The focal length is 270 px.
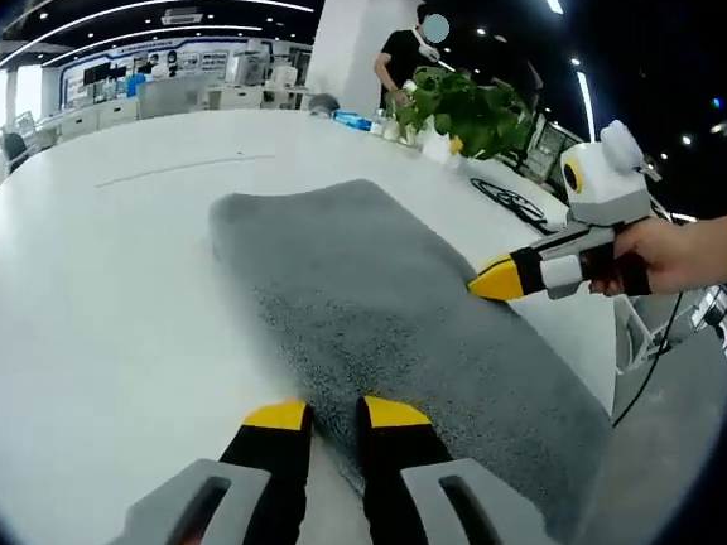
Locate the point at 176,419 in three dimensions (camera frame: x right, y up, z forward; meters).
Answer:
(-0.090, -0.071, 0.091)

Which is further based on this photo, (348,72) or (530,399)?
(348,72)

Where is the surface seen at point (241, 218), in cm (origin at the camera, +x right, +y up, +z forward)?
(-9.6, 4.3, 19.4)

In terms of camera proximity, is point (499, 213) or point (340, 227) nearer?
point (340, 227)

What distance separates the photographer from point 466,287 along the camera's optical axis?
208mm

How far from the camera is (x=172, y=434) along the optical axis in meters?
0.085

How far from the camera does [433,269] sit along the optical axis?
0.210m

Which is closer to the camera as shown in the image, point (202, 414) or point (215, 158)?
point (202, 414)

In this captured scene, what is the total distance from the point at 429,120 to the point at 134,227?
2.161ft

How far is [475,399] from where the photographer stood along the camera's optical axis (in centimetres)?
12.8

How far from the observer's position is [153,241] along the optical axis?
0.176 metres

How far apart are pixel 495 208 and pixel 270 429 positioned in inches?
22.11

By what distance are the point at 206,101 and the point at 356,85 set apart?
1.670m

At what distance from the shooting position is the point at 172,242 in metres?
0.182

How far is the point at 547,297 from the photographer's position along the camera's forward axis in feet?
0.936

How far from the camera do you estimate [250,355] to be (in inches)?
5.26

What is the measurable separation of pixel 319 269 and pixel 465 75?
2.100 feet

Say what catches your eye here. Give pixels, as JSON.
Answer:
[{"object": "white table", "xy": [78, 288]}]
